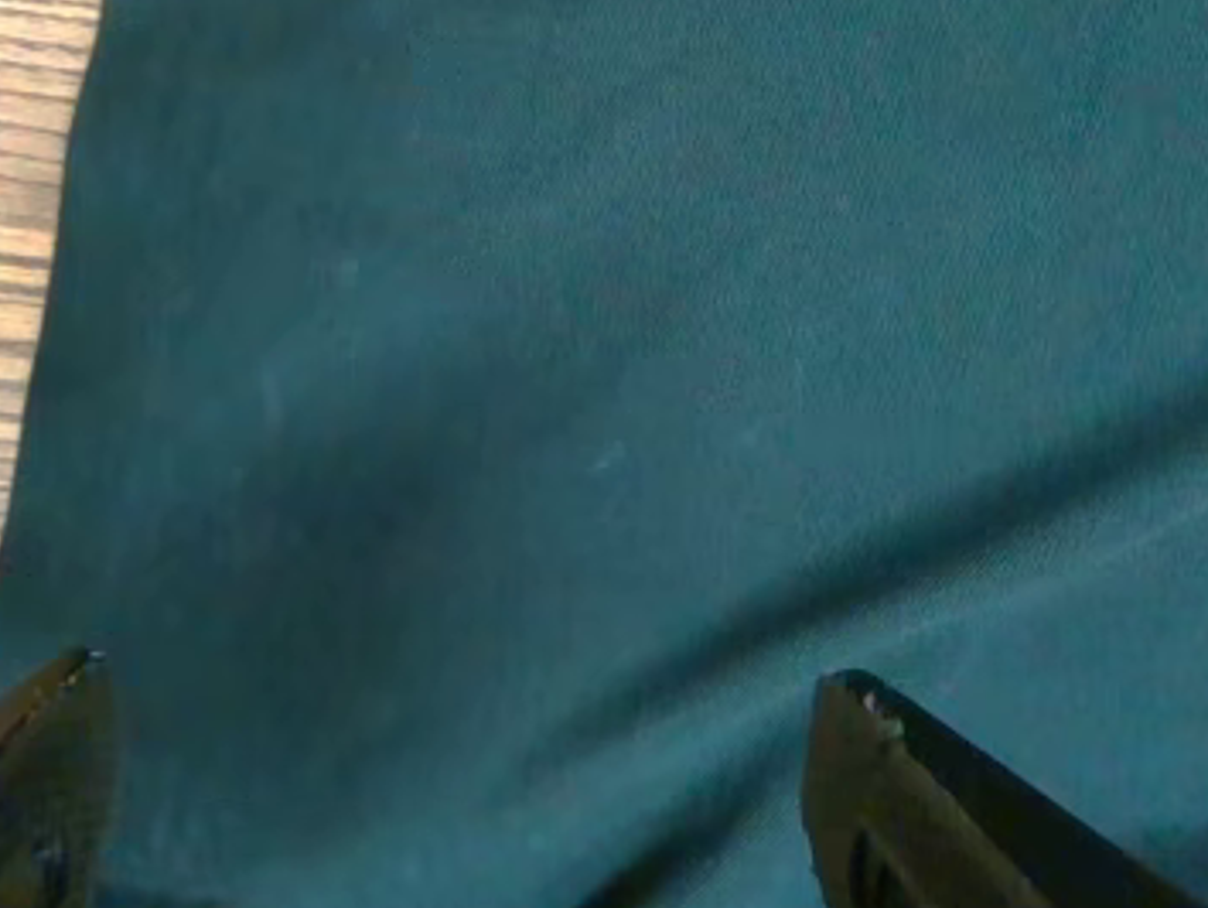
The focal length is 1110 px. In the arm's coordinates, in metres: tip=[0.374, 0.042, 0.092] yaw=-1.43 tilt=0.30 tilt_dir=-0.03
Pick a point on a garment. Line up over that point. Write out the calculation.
Garment: at (813, 227)
Spot straight below the gripper: (435, 422)
Offset right in the image: about 0.065 m
Offset up in the image: about 0.034 m
Image right, in the arm's axes = (cos(yaw), sin(yaw)) = (cos(-1.43), sin(-1.43)) = (0.140, -0.990)
Image up, in the arm's axes = (-sin(yaw), cos(yaw)) = (0.990, 0.140)
Move = offset right * image right + offset up * image up = 0.065 * (0.140, -0.990) + 0.034 * (0.990, 0.140) = (0.043, -0.060) m
New position = tip + move = (0.374, 0.042) + (0.043, -0.060) = (0.417, -0.018) m
Distance to move = sqrt(0.043^2 + (-0.060)^2) = 0.074 m
Lined up before moving (within 0.02 m)? 0.074 >= 0.02, so no
